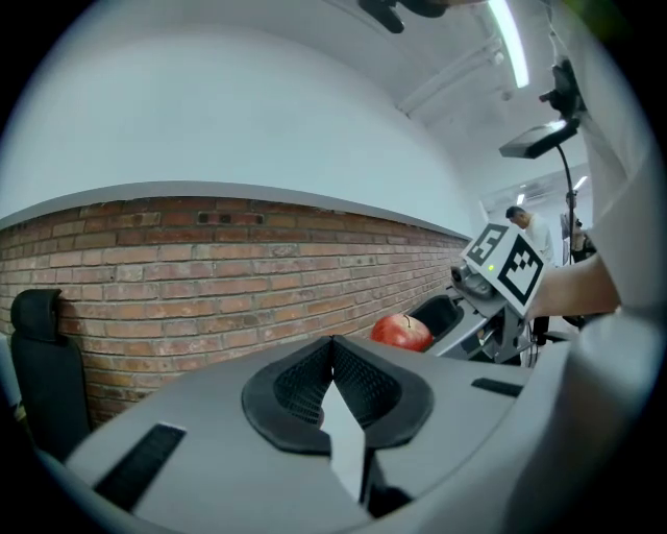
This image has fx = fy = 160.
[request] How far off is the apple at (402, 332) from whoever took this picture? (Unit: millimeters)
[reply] 153 mm
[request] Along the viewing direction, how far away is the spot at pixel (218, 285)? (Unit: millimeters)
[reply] 440 mm
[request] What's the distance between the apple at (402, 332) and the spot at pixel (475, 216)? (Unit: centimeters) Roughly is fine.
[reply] 335 cm
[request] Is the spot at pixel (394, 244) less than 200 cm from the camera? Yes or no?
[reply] yes
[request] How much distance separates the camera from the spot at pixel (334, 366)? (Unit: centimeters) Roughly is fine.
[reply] 10 cm
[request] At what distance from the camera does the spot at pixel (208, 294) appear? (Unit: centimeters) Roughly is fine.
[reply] 42 cm
